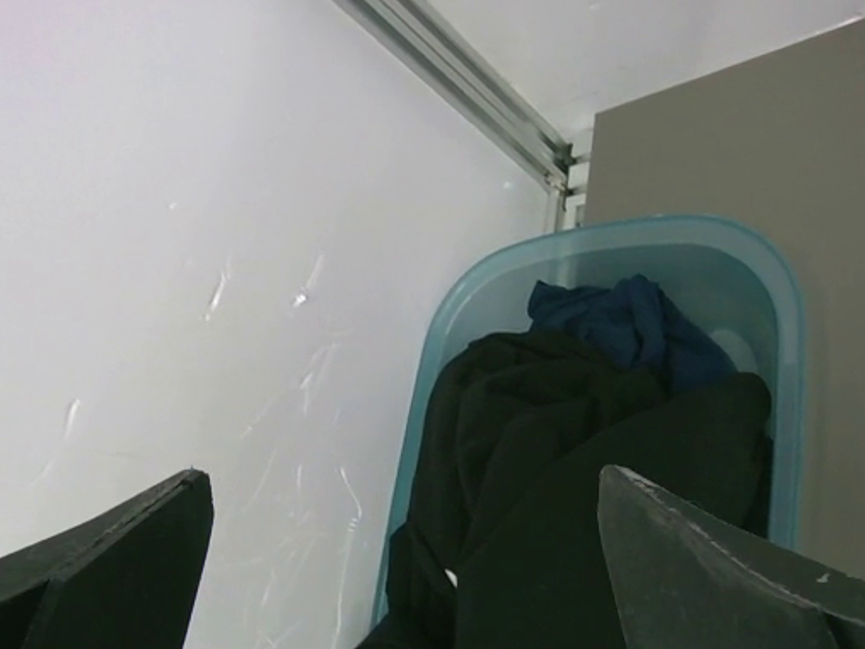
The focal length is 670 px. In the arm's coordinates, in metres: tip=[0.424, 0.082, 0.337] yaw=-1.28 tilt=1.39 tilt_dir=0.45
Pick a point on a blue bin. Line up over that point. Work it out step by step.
Blue bin: at (724, 275)
Spot straight below the gripper: (795, 623)
Error right in the picture ≈ 0.024 m, ignoring height (the point only appears left of the landing spot because of the viewpoint)
Error up in the picture ≈ 0.180 m
Picture right, in the arm's axes = (cos(yaw), sin(yaw)) = (cos(-1.28), sin(-1.28)) = (0.287, -0.958)
Picture up, in the arm's axes = (-sin(yaw), cos(yaw)) = (0.958, 0.287)
Move = error right × picture right + error up × picture up = 0.024 × (0.287, -0.958) + 0.180 × (0.958, 0.287) = (0.179, 0.029) m
New position = tip + move = (0.424, 0.082) + (0.179, 0.029) = (0.603, 0.111) m
Length of the move = √(0.179² + 0.029²) = 0.181 m
Lined up to begin with (within 0.02 m)? 0.181 ≥ 0.02, so no
